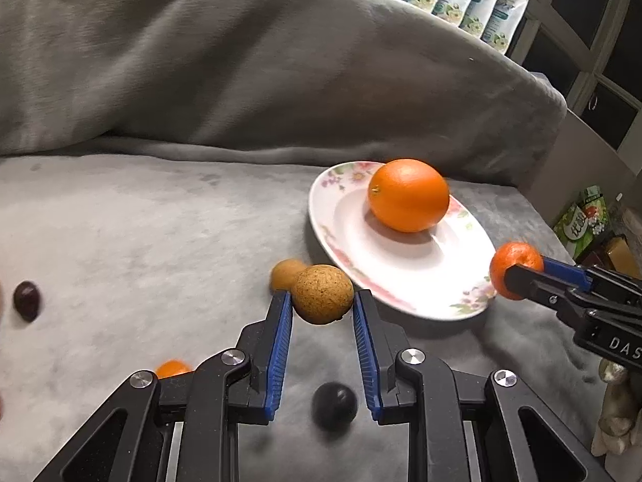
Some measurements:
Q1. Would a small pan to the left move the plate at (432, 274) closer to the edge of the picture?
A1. yes

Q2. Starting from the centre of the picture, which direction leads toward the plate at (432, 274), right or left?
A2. right

